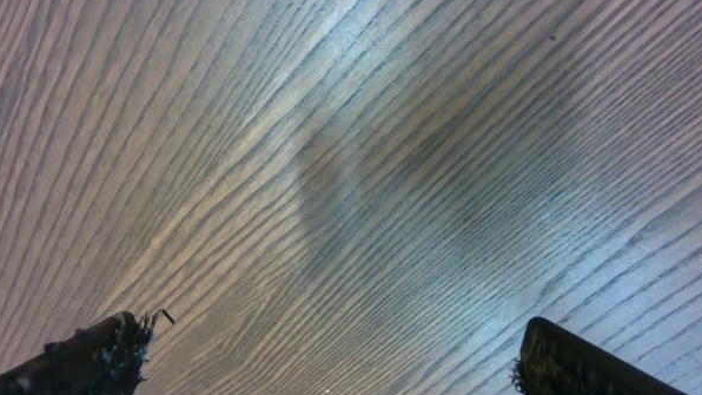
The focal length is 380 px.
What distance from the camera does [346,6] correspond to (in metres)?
0.168

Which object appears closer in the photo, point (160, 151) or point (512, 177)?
point (512, 177)

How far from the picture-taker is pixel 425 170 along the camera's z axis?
0.609 ft

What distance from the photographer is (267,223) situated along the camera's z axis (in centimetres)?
20.8

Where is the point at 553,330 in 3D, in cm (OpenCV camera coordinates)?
(4.5, 3.0, 8.7)

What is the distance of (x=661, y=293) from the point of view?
188mm

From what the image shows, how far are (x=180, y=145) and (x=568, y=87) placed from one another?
189 millimetres

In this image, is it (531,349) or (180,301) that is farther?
(180,301)

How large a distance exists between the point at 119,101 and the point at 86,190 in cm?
6.1

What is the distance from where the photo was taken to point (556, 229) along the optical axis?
0.186 m

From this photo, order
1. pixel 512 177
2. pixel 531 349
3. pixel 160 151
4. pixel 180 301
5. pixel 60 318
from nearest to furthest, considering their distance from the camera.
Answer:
1. pixel 531 349
2. pixel 512 177
3. pixel 160 151
4. pixel 180 301
5. pixel 60 318

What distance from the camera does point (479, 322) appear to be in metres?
0.207

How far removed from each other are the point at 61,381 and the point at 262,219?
0.475 feet

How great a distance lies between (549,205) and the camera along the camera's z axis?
0.182 meters

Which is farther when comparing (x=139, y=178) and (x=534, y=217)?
(x=139, y=178)

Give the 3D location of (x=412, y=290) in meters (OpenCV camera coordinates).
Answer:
(0.033, 0.050, 0.207)

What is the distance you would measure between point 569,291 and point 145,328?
0.254 m

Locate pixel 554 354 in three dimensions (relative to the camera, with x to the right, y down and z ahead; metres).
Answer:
(0.044, 0.034, 0.085)

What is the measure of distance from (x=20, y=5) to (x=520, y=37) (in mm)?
246

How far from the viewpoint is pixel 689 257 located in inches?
7.11

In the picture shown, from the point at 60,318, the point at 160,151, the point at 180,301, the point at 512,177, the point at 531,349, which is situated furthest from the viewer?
the point at 60,318

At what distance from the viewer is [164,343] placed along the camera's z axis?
24.8 centimetres

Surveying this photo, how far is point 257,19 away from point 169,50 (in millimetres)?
49
